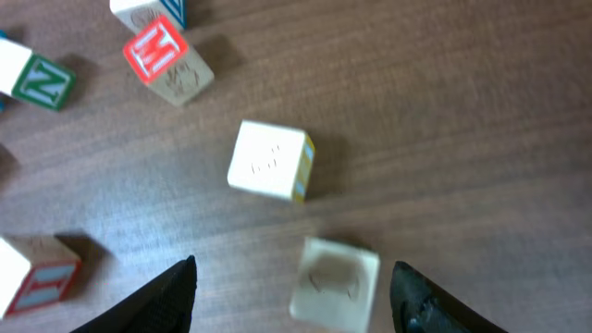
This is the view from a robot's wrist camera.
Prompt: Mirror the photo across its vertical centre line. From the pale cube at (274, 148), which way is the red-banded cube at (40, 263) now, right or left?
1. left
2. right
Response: 2.

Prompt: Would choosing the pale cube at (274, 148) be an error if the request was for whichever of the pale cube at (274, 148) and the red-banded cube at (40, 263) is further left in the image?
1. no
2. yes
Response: 2.

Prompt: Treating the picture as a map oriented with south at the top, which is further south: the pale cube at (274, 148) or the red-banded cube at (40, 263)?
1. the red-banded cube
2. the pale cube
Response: 2.

